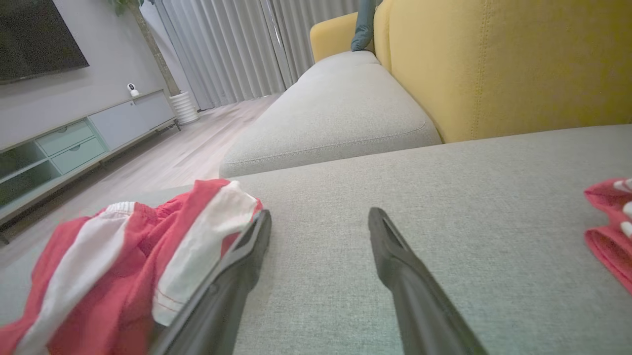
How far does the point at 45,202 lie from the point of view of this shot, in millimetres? about 1848 millimetres
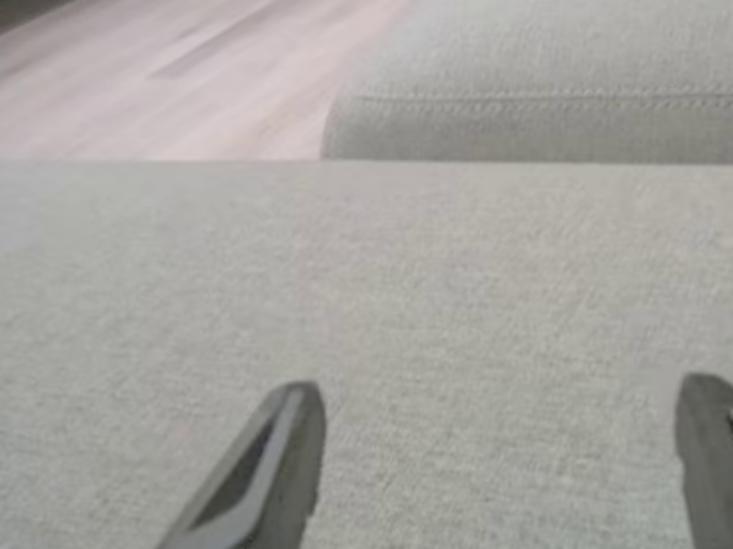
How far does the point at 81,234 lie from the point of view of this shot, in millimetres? about 348 millimetres
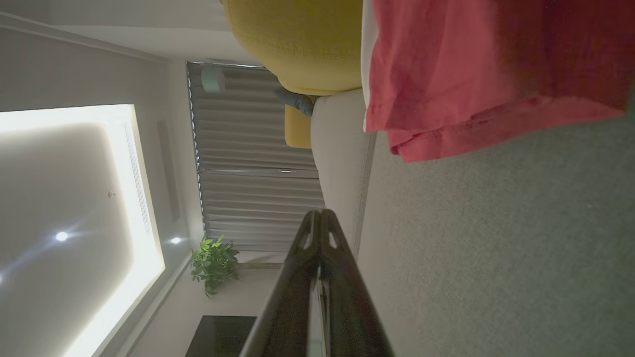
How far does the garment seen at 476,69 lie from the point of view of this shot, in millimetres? about 88 millimetres
